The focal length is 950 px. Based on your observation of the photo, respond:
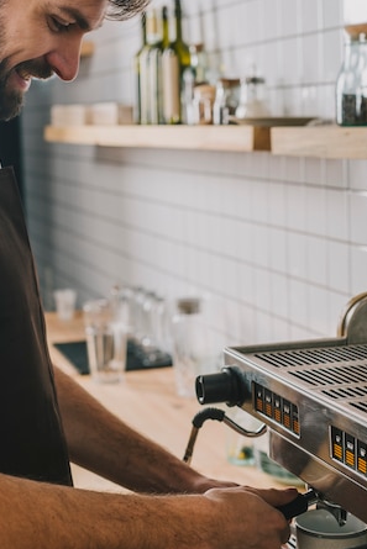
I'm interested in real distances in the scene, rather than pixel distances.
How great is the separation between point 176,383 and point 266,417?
57.8 inches

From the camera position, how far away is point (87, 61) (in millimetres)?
3712

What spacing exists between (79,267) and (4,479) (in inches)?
117

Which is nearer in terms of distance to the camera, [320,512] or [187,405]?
[320,512]

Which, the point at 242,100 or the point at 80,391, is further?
the point at 242,100

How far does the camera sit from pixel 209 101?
220cm

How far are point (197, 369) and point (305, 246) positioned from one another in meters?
0.62

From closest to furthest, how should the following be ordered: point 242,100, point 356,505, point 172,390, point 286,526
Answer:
point 356,505 < point 286,526 < point 242,100 < point 172,390

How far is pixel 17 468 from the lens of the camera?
128 centimetres

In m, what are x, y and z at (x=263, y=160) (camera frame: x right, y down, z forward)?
(0.19, -0.27, 2.26)

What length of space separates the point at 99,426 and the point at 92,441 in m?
0.03

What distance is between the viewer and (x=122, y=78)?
3264 millimetres

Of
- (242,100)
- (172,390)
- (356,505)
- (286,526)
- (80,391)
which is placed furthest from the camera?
(172,390)

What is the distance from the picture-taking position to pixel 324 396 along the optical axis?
3.37 ft

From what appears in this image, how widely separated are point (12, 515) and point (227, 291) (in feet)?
5.12

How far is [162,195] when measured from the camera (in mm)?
2985

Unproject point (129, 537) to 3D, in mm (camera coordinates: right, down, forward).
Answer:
(-62, 300, 1087)

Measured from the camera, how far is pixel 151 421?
7.61ft

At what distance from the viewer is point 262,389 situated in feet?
3.76

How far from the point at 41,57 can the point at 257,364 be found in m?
0.51

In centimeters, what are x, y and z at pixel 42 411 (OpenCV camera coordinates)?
(-19, 19, 130)

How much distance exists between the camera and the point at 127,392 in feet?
8.50

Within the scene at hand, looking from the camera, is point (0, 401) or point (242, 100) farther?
point (242, 100)
